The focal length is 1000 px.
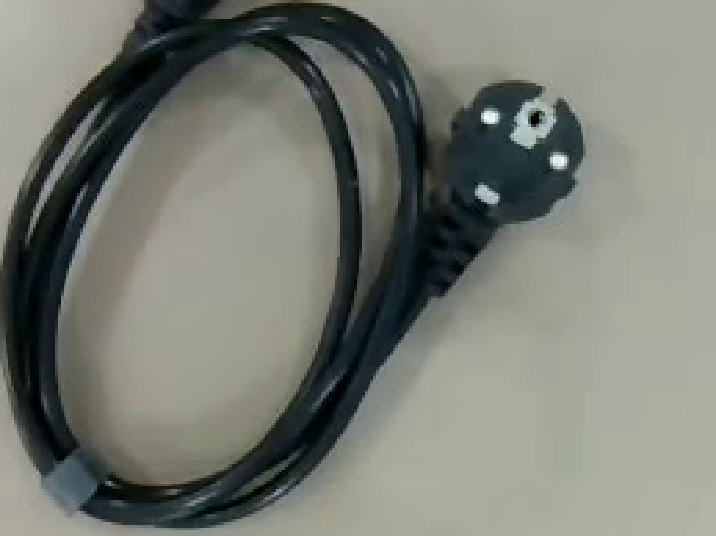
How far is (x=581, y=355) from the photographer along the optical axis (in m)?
0.284

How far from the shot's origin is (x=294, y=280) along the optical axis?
11.38 inches

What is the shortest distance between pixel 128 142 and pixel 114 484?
0.328 feet

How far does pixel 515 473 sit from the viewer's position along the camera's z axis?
11.28 inches

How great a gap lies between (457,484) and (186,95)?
13.9 centimetres

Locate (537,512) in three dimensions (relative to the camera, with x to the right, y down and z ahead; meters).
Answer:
(0.053, 0.072, 0.286)

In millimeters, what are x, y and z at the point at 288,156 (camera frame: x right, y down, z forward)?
(-20, -32, 288)

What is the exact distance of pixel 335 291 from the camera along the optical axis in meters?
0.278

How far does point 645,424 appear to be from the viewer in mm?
283

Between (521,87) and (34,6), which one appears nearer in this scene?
(521,87)

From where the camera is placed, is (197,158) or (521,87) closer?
(521,87)

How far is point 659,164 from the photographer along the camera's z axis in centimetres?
28.0

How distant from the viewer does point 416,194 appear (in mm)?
273

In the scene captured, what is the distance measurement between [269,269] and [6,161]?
0.291 ft

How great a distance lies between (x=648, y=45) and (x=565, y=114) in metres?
0.046

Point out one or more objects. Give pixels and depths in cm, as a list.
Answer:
- chunky plug (521, 142): 25.2 cm

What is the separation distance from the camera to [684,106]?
279 mm

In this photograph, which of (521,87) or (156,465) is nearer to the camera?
(521,87)
